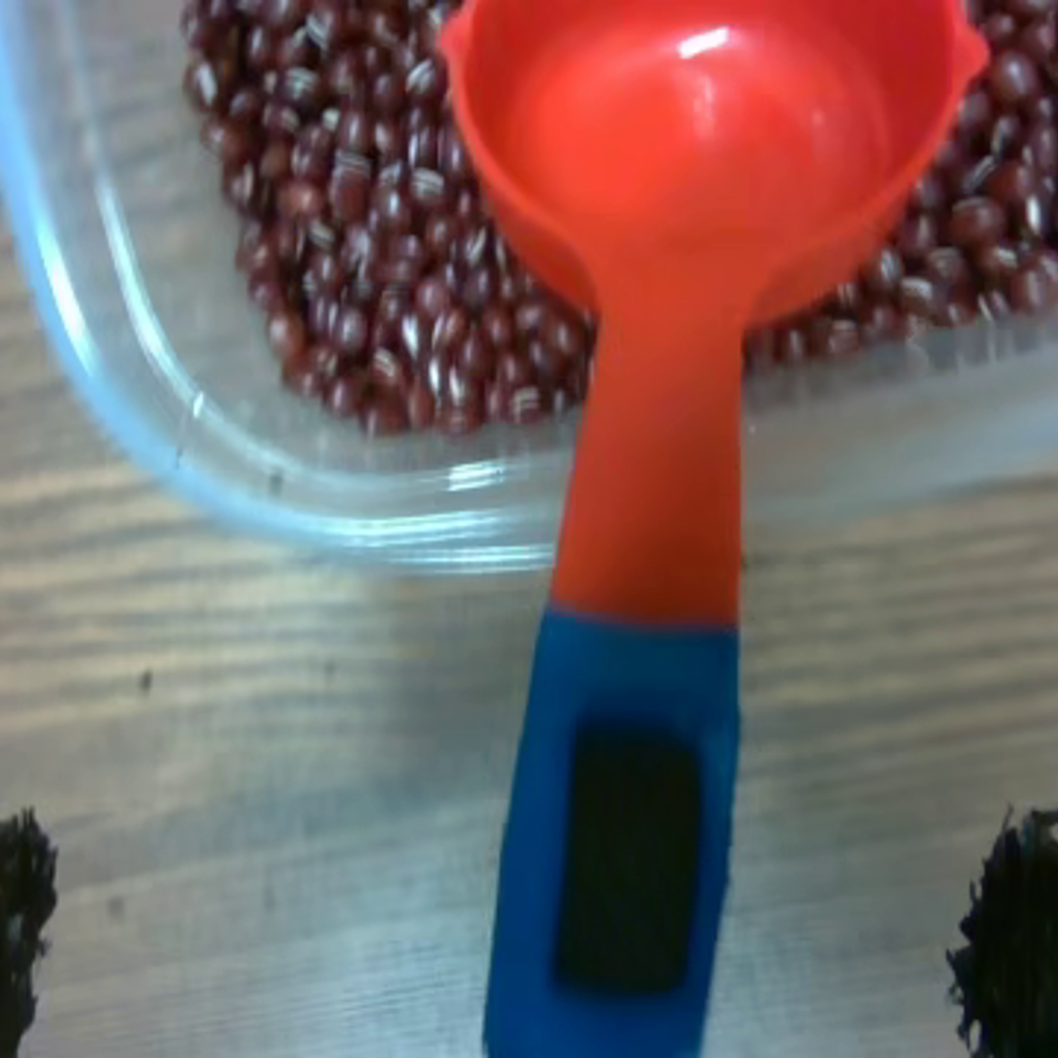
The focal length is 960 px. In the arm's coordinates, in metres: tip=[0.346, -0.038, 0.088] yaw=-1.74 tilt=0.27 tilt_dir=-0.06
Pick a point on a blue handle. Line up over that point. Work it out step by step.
Blue handle: pixel (603, 944)
Going straight down, the gripper lands at: (519, 873)
Offset right in the picture ≈ 0.008 m
Offset up in the picture ≈ -0.007 m
Picture right, in the arm's axes = (cos(yaw), sin(yaw)) = (cos(-1.74), sin(-1.74)) = (-0.168, -0.986)
Picture up, in the arm's axes = (-sin(yaw), cos(yaw)) = (0.986, -0.168)
Move = offset right * picture right + offset up * picture up = 0.008 * (-0.168, -0.986) + (-0.007) * (0.986, -0.168) = (-0.008, -0.007) m
Goal = tip + move = (0.346, -0.038) + (-0.008, -0.007) = (0.338, -0.045) m
Distance to move = sqrt((-0.008)^2 + (-0.007)^2) = 0.011 m
Lined up already (within 0.02 m)? 0.011 < 0.02, so yes
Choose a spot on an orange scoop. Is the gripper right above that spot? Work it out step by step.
Orange scoop: pixel (700, 133)
Going straight down, the gripper lands at: (519, 873)
Offset right in the picture ≈ 0.024 m
Offset up in the picture ≈ 0.085 m
Picture right, in the arm's axes = (cos(yaw), sin(yaw)) = (cos(-1.74), sin(-1.74)) = (-0.168, -0.986)
Picture up, in the arm's axes = (-sin(yaw), cos(yaw)) = (0.986, -0.168)
Move = offset right * picture right + offset up * picture up = 0.024 * (-0.168, -0.986) + 0.085 * (0.986, -0.168) = (0.080, -0.038) m
Goal = tip + move = (0.346, -0.038) + (0.080, -0.038) = (0.426, -0.076) m
Distance to move = sqrt(0.080^2 + (-0.038)^2) = 0.089 m
Lined up (within 0.02 m)? 0.089 >= 0.02, so no
